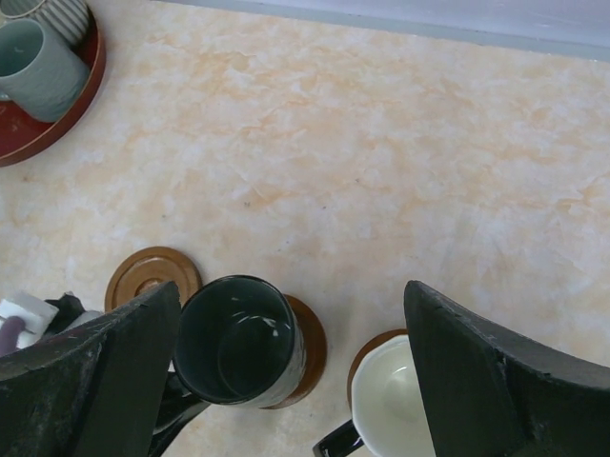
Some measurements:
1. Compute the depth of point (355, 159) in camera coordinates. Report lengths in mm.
459 millimeters.
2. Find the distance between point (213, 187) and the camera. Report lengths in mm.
479 millimeters.
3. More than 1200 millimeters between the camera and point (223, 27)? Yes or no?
No.
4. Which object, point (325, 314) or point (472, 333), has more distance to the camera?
Point (325, 314).
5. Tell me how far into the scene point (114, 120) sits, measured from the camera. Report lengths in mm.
538 millimeters.
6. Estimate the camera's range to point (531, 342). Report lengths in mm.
92 millimeters.
